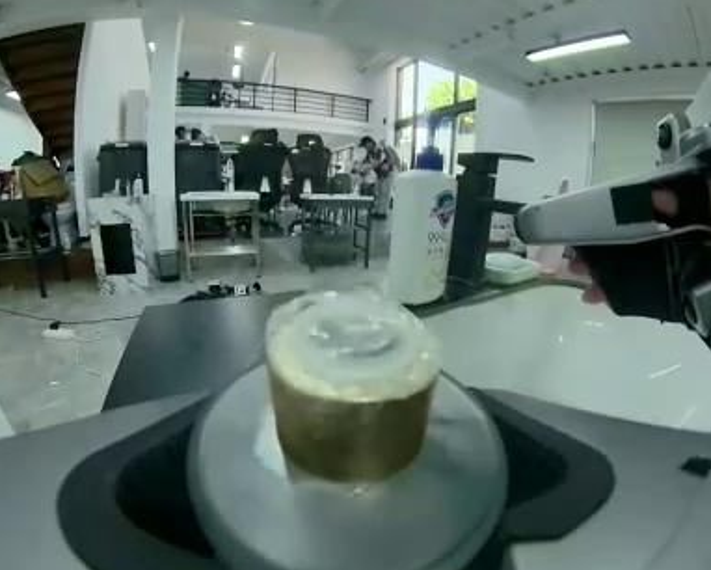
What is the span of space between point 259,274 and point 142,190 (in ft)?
4.855

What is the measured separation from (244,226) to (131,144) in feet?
5.405

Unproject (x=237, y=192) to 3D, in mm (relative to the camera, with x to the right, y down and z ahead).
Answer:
(-1206, -923, 2636)

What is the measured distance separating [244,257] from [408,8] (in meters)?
3.684

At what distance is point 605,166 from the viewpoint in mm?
3423

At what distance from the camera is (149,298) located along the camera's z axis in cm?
223.8

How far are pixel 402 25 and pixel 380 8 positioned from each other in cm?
47.8

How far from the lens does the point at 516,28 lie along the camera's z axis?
7.681 feet

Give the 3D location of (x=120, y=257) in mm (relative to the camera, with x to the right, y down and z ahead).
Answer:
(-2127, -199, 2105)

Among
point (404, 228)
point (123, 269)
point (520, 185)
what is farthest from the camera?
point (520, 185)

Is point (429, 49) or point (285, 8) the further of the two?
point (429, 49)

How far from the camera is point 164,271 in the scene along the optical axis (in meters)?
2.631

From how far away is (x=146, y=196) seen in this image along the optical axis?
85.20 inches

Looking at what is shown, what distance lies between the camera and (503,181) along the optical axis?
489.0cm

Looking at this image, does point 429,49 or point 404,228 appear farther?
point 429,49

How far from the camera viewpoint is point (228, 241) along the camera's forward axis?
3.087 meters

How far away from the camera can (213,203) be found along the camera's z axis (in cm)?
255.7
